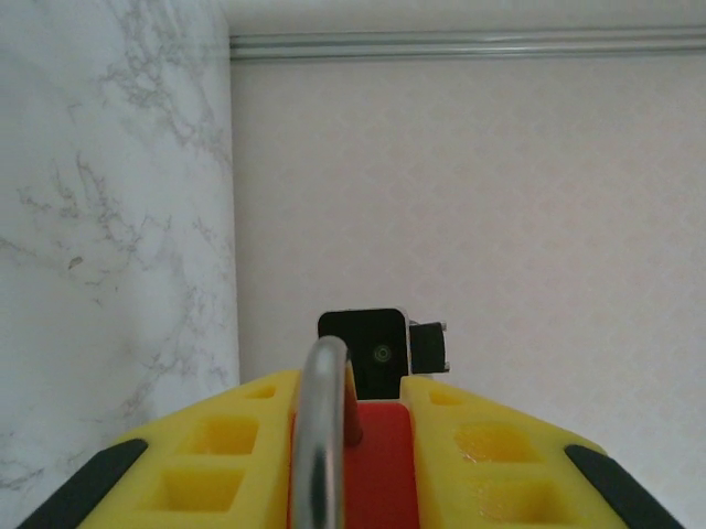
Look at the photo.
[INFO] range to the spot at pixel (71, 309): 23.5 centimeters
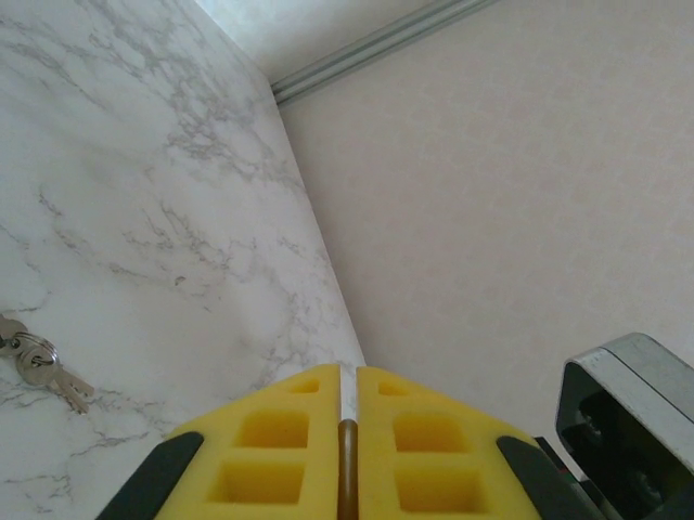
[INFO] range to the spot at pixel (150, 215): 30.6 centimeters
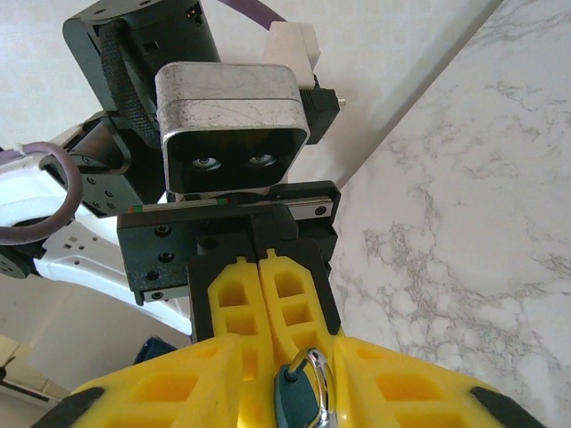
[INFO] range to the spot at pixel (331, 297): 13.4 centimeters
